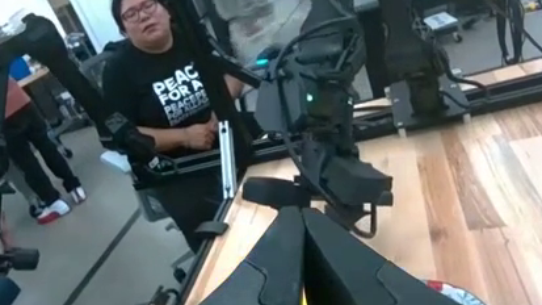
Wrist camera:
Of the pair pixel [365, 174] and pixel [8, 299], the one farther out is pixel [8, 299].
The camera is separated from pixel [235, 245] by 64.6 centimeters.
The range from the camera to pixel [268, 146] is 88.2 centimeters.
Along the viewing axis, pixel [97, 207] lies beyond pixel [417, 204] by 268.2 centimeters.
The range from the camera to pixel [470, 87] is 79.4 centimeters.
